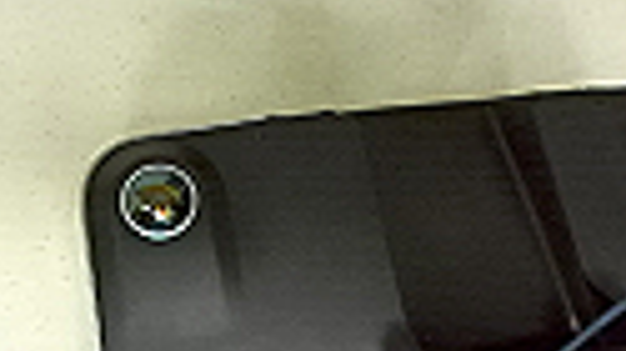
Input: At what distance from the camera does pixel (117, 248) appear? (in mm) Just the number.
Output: 316
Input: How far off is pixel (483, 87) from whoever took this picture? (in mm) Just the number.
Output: 800
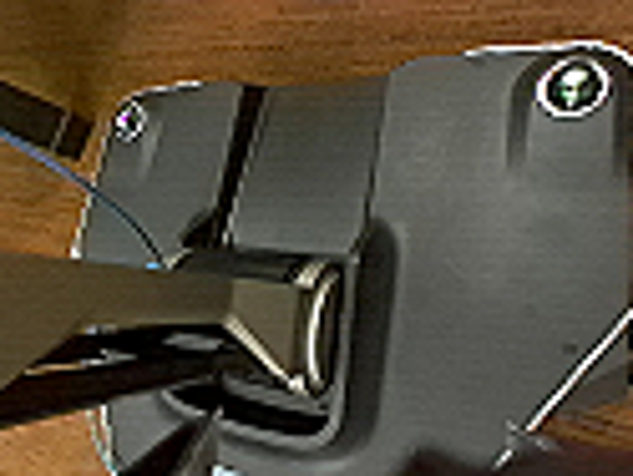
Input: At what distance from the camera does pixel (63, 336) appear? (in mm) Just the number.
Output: 200
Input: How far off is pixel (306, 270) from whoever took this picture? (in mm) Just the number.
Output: 400
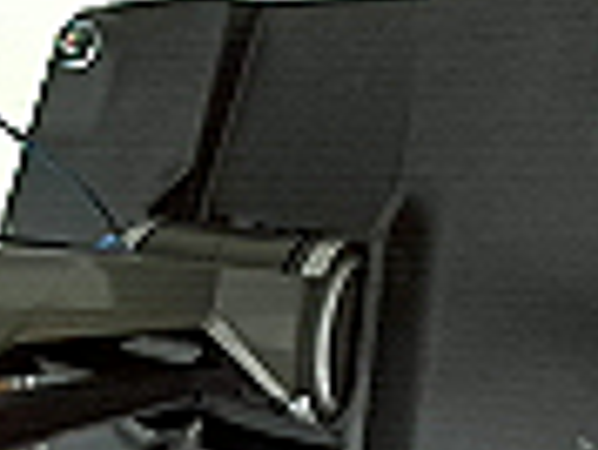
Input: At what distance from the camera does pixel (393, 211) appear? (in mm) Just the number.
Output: 440
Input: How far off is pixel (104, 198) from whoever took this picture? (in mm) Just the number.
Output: 567
